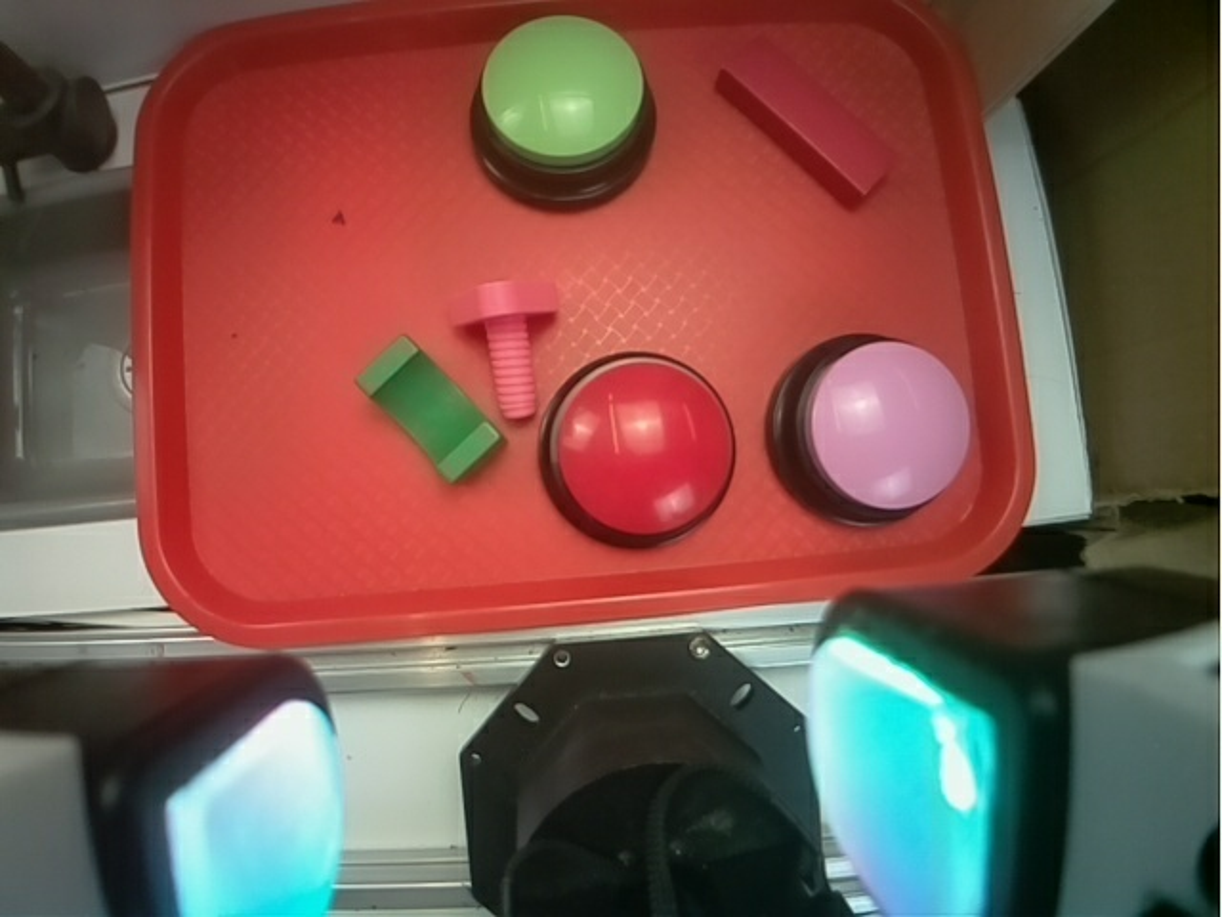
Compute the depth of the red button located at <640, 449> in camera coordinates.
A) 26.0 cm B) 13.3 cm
A) 26.0 cm
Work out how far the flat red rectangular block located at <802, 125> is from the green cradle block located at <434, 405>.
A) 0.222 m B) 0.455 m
A) 0.222 m
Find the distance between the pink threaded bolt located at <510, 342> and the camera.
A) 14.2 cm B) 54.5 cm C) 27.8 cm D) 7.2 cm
C) 27.8 cm
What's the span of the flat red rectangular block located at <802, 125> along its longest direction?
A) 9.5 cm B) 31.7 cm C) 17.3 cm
A) 9.5 cm
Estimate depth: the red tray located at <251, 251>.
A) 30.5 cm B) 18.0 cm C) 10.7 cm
A) 30.5 cm
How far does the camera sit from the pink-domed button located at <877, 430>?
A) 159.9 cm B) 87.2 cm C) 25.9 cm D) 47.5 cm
C) 25.9 cm
